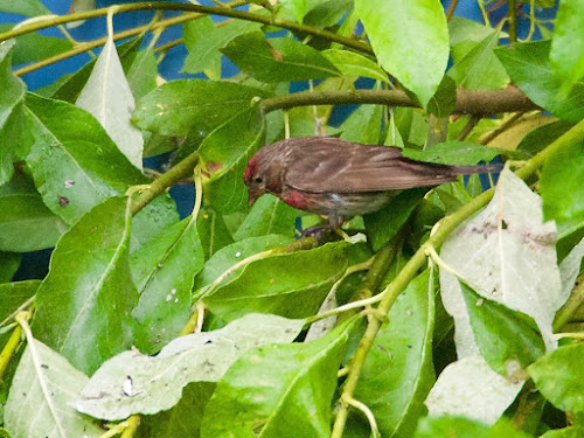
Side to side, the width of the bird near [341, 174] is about 4 centimeters.
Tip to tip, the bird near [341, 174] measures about 13 centimeters.
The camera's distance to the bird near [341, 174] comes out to 59 centimeters.
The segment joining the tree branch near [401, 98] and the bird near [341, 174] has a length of 5 centimeters.
